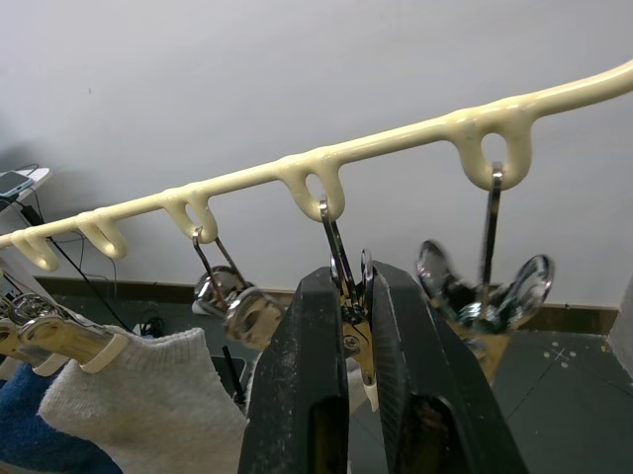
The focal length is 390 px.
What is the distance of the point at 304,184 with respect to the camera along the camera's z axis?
113 mm

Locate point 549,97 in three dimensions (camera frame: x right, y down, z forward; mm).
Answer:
(55, -32, 91)

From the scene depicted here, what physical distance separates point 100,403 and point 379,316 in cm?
17.9

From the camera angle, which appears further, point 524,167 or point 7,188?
point 7,188

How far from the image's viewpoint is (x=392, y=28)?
0.640 m

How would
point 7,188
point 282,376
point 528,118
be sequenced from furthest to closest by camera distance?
point 7,188, point 528,118, point 282,376

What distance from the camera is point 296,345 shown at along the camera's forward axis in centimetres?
6.9

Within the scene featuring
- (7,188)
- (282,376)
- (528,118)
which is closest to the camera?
(282,376)

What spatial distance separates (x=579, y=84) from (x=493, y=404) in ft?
0.240

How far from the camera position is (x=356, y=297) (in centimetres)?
10.2

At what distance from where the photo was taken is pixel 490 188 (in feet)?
0.354

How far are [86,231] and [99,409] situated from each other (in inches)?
4.15

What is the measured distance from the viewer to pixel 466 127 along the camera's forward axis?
96mm

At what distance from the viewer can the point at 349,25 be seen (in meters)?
0.649

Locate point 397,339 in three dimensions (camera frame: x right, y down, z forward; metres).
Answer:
(0.015, 0.019, 0.071)

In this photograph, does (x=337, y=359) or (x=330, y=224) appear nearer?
(x=337, y=359)

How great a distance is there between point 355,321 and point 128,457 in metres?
0.197

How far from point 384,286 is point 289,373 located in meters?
0.031

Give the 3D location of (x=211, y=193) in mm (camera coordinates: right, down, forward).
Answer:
(-35, -13, 129)

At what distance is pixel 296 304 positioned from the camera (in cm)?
8.1

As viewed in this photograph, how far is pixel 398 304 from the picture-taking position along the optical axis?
3.07 inches

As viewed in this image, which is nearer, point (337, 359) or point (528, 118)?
point (337, 359)
